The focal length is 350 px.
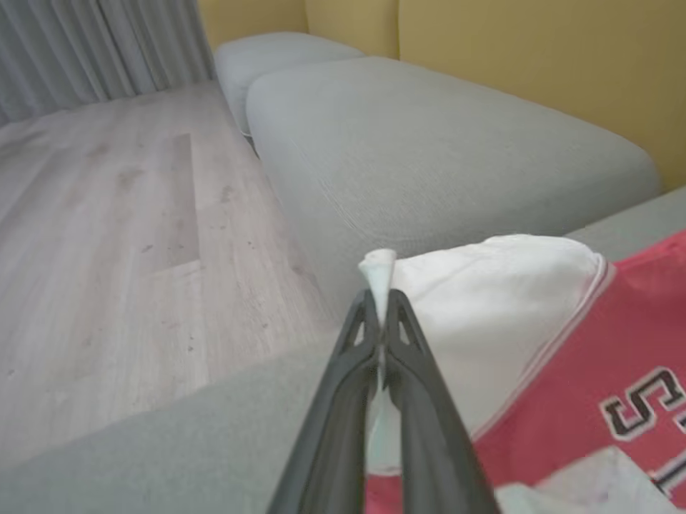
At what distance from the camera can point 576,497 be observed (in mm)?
149

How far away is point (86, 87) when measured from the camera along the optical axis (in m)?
2.79

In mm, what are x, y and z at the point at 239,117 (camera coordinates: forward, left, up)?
(1490, 420, 569)

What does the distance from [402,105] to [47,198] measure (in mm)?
1536

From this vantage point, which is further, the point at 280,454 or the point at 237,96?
the point at 237,96

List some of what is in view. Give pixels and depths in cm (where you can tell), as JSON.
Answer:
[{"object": "white sleeve fabric", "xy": [494, 300]}, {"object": "yellow backrest", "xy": [601, 72], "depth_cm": 61.7}]

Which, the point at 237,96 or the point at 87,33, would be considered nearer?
the point at 237,96

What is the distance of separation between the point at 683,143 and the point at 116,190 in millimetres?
1745

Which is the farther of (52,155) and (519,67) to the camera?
(52,155)

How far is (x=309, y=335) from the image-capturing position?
75.1 centimetres

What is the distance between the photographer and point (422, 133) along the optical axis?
0.59 meters

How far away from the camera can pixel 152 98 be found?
2.71 metres

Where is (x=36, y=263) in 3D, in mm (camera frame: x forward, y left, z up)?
(1123, 930, -21)

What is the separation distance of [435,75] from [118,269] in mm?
1040

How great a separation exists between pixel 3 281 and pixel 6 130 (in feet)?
7.08

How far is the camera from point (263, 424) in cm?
23.0

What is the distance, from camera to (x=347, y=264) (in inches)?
18.63

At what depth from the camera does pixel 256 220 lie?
1.16 metres
